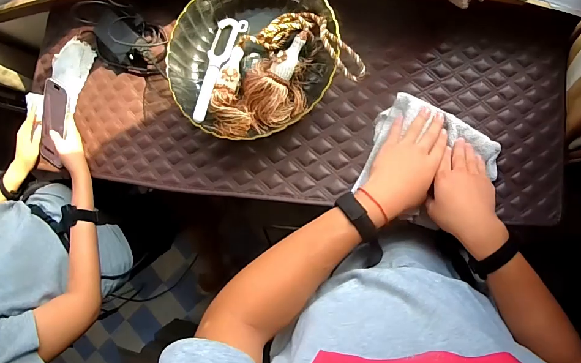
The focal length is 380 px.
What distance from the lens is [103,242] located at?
695mm

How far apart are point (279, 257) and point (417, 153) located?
22.5 centimetres

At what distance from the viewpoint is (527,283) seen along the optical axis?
37.1 centimetres

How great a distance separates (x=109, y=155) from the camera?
642mm

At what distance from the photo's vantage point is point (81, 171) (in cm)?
61.6

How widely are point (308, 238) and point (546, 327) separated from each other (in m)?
0.31

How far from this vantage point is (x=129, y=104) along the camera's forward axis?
2.121 ft

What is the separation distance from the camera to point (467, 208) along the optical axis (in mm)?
425

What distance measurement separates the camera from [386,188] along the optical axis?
0.45 m

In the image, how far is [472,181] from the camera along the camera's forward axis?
1.487 ft

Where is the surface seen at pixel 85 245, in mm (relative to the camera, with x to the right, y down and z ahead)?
(-373, 112, 591)

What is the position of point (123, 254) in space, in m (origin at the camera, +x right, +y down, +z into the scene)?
(-0.373, 0.156, 0.753)

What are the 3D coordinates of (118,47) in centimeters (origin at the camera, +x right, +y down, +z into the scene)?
(-32.7, -23.0, 60.3)

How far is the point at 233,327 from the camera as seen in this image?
377mm
